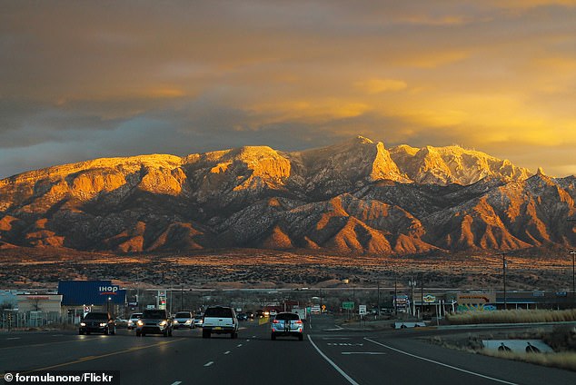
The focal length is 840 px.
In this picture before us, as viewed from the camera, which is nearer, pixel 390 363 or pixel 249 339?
pixel 390 363

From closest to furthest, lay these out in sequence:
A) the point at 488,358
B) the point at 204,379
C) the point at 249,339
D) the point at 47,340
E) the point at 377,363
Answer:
the point at 204,379 → the point at 377,363 → the point at 488,358 → the point at 47,340 → the point at 249,339

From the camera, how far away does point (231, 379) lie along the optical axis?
23.3 m

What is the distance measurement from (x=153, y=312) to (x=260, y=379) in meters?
33.6

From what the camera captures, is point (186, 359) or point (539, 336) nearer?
point (186, 359)

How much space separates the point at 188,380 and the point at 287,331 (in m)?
28.9

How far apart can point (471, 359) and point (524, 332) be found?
32307mm

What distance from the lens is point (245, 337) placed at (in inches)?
2302

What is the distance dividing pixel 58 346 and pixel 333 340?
20742mm

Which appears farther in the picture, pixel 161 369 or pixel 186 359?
pixel 186 359

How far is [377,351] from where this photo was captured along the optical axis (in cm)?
3959

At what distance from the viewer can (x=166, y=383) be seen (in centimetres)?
2162

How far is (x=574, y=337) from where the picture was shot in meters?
54.1

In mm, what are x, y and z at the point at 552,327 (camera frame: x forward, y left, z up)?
(72375, -22737, -11583)

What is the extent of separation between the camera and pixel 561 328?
6241 cm

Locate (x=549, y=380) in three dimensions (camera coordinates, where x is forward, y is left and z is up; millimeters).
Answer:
(25781, -7988, -5737)

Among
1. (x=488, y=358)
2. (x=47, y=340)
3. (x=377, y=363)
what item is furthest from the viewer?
(x=47, y=340)

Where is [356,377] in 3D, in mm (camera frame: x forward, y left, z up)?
(24609, -2002, -5397)

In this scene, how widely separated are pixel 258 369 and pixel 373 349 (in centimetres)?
1639

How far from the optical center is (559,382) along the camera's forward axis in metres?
25.0

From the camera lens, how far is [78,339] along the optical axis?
157ft

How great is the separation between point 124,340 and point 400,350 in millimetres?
16137

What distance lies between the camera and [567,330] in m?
59.8
